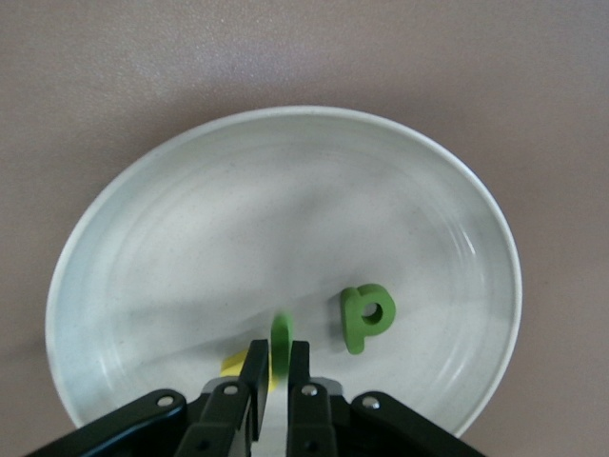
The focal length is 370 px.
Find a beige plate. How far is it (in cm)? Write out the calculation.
Pixel: (286, 190)
Opposite edges: (58, 262), (521, 275)
Apparent span = √((521 − 58)² + (275 − 262)²) = 463 px
Physical span ≈ 18.1 cm
Distance = focal length × physical span ÷ apparent span = 370 × 18.1 ÷ 463 = 14.5 cm
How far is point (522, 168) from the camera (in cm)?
16.8
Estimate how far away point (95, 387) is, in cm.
15.5
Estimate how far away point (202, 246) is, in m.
0.157
